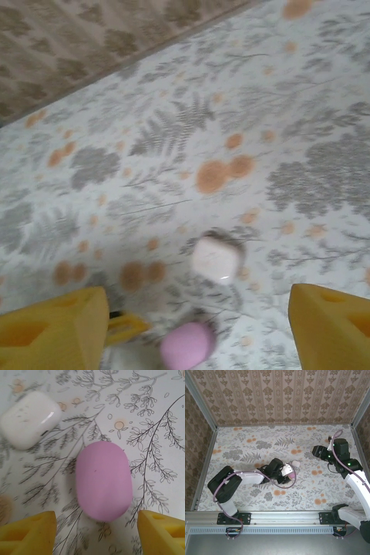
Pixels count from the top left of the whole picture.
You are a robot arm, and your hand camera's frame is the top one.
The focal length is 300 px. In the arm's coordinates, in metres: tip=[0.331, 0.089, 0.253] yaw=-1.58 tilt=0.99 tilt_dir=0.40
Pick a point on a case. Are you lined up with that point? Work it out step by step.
Case: at (187, 345)
Going straight down, the gripper lands at: (328, 312)
Error right in the picture ≈ -0.138 m
Error up in the picture ≈ -0.027 m
Picture right, in the arm's axes = (cos(yaw), sin(yaw)) = (cos(-1.58), sin(-1.58)) = (-0.009, -1.000)
Picture up, in the arm's axes = (-sin(yaw), cos(yaw)) = (1.000, -0.009)
Move = error right · picture right + error up · picture up = -0.138 · (-0.009, -1.000) + (-0.027) · (1.000, -0.009) = (-0.026, 0.138) m
New position = tip + move = (0.331, 0.089) + (-0.026, 0.138) = (0.305, 0.227) m
Length of the move = √((-0.026)² + 0.138²) = 0.140 m
Lined up (within 0.02 m)? 0.140 ≥ 0.02, so no
